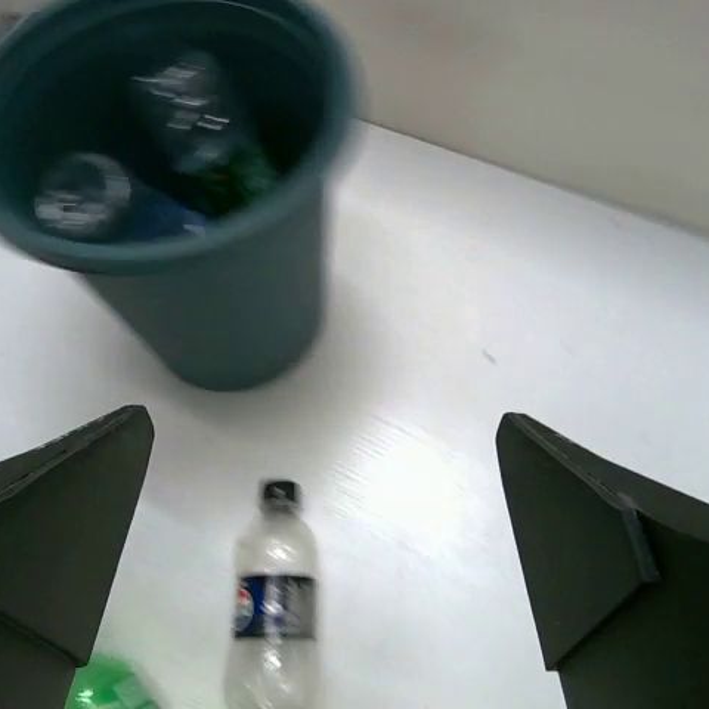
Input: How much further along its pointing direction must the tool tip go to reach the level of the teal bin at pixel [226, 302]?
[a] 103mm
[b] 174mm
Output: b
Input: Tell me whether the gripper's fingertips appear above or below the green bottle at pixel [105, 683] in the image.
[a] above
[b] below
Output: a
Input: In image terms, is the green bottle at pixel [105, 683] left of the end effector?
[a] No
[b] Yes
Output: b
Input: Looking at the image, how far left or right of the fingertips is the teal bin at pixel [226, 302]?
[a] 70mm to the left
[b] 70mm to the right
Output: a
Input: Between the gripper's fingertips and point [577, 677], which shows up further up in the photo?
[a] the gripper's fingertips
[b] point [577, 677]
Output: a
